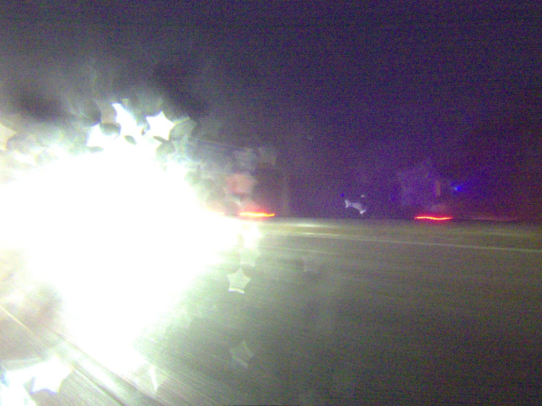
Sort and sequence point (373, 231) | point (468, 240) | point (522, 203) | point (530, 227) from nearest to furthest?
1. point (530, 227)
2. point (468, 240)
3. point (373, 231)
4. point (522, 203)

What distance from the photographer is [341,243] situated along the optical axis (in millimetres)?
12725

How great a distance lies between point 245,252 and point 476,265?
20.5 ft

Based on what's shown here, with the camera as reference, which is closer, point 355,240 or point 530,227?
point 530,227

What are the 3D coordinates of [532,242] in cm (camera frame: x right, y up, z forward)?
(834, -122, 1094)

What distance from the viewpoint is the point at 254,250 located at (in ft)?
35.9

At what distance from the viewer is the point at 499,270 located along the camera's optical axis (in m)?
7.43

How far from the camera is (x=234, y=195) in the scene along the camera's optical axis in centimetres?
4107

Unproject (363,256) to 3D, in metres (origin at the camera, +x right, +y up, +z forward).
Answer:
(2.59, -1.45, 9.48)

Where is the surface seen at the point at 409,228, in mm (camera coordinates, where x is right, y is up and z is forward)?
(5506, -984, 13532)

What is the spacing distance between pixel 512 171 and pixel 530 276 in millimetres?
32917

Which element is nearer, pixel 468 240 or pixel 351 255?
pixel 351 255

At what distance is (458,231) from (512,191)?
27.2 metres

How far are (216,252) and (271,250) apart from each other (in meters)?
1.77

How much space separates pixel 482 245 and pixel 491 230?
590 millimetres

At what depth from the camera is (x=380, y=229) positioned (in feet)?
46.8

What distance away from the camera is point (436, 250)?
34.6 ft

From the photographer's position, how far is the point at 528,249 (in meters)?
10.6

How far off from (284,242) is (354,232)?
3503 mm

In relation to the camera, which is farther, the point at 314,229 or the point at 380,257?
the point at 314,229

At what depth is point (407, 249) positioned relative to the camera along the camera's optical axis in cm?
1092

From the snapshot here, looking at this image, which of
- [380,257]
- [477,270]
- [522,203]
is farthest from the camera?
[522,203]

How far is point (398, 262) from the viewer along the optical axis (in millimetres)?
8661
